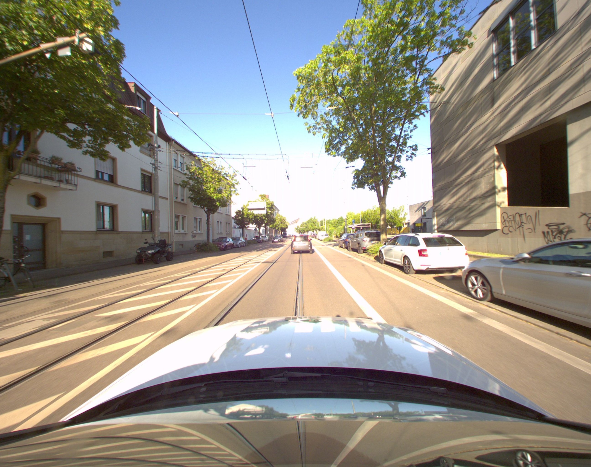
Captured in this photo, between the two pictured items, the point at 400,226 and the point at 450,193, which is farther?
the point at 400,226

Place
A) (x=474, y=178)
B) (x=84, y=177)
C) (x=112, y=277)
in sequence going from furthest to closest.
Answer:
(x=84, y=177) → (x=474, y=178) → (x=112, y=277)

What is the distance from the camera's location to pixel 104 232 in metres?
13.5

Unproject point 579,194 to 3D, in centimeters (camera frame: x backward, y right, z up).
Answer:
(-738, 933, 125)

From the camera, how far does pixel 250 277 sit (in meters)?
7.87

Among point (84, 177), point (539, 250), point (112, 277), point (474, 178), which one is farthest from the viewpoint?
point (84, 177)

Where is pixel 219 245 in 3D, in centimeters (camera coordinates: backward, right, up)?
(-2351, -853, -134)

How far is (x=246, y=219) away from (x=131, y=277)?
86.2ft

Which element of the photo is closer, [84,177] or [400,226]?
[84,177]

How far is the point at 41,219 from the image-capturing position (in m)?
10.5

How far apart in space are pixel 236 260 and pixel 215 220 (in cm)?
1994

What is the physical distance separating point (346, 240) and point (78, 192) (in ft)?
60.4

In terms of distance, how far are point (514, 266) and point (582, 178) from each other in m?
6.71

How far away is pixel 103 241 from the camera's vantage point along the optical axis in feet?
44.6

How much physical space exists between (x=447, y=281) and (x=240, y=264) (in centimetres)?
909

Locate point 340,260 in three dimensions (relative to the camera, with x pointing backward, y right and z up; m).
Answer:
(-12.24, 2.25, -1.54)

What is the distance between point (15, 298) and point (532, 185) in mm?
25487

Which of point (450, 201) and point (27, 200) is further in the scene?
point (450, 201)

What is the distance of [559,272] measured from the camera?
10.9 ft

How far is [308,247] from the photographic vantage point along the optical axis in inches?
628

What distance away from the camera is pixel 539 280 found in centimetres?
358

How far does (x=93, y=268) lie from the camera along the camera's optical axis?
1129 centimetres

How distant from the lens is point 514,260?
4053 millimetres
